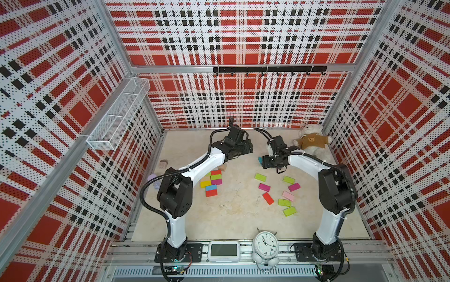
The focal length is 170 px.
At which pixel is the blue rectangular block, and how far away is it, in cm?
(208, 187), 95.2 cm
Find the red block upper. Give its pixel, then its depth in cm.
(219, 172), 100.8 cm
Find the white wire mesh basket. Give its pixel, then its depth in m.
(108, 135), 0.696 m
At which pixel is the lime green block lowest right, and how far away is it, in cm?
(288, 211), 86.6 cm
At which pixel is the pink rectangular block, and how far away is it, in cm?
(287, 195), 91.5 cm
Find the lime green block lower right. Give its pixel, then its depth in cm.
(284, 202), 88.5 cm
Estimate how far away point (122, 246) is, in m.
0.783
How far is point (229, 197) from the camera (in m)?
0.923
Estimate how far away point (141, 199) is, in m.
0.476
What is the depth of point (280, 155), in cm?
71.5
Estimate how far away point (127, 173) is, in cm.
90.3
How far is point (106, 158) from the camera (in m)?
0.763
